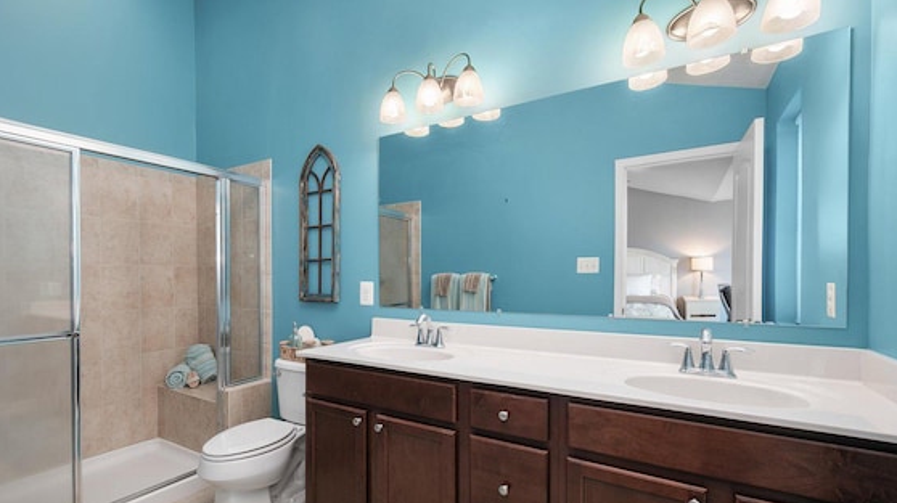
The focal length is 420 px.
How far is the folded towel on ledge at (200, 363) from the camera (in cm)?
297.8
